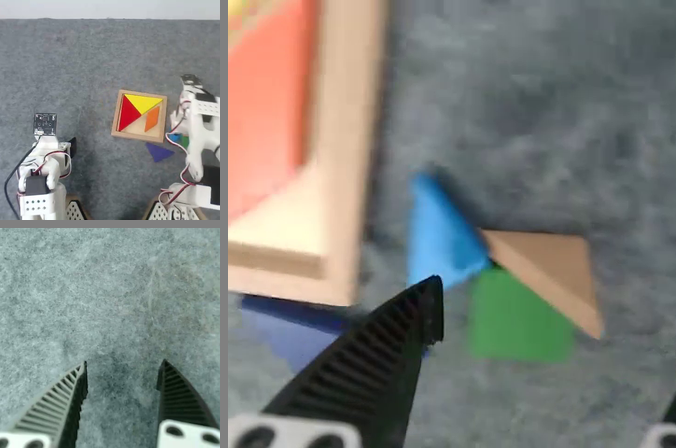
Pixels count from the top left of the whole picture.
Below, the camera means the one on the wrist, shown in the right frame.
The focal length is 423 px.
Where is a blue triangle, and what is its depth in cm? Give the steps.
Location: (438, 239)
Endpoints: (449, 193), (449, 288)
Apparent size = 288 − 193 = 95 px
True size ≈ 3.2 cm
Distance from the camera = focal length × true size ÷ apparent size = 423 × 3.2 ÷ 95 = 14.2 cm
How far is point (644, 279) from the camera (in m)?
0.15
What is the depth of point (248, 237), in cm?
14.5
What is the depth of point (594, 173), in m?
0.13
